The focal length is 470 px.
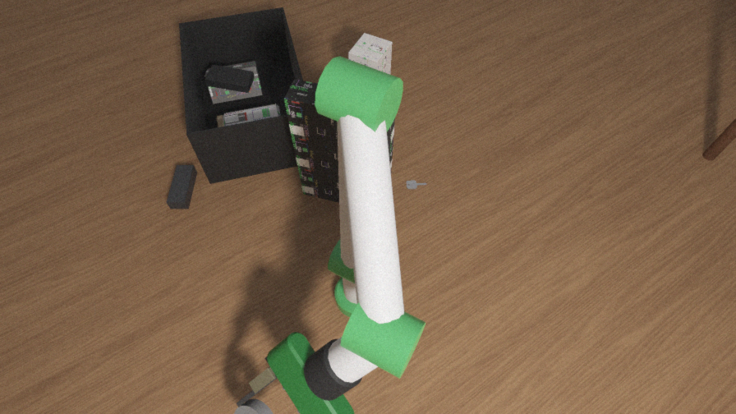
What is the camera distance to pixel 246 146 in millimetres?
1026

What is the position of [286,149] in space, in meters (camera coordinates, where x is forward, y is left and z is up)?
(1.068, 0.187, 0.131)

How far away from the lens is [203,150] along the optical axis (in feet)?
3.29

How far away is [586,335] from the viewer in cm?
90.1

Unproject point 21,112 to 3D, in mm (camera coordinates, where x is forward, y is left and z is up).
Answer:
(1222, 906, 246)

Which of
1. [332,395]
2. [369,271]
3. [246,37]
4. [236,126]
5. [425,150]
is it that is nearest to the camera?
[369,271]

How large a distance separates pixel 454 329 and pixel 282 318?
338 millimetres

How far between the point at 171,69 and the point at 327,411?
1.10 metres

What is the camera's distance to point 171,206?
3.439 feet

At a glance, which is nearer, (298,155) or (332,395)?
(332,395)

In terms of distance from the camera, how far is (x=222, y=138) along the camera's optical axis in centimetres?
98.7

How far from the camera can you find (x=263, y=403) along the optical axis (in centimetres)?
66.1

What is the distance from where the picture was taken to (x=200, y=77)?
1.28 m

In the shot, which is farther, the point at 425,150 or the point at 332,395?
the point at 425,150

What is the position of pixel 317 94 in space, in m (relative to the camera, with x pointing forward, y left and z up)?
(0.497, 0.054, 0.119)

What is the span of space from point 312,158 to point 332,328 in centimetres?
34.3

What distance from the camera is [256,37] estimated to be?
1236 millimetres

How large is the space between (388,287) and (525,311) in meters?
0.53

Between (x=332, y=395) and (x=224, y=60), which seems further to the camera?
(x=224, y=60)

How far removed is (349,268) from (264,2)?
1.08 meters

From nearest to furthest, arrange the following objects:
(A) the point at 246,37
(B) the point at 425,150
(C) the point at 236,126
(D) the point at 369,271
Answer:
(D) the point at 369,271
(C) the point at 236,126
(B) the point at 425,150
(A) the point at 246,37

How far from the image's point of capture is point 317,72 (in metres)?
1.31

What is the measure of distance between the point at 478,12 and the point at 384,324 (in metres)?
1.25
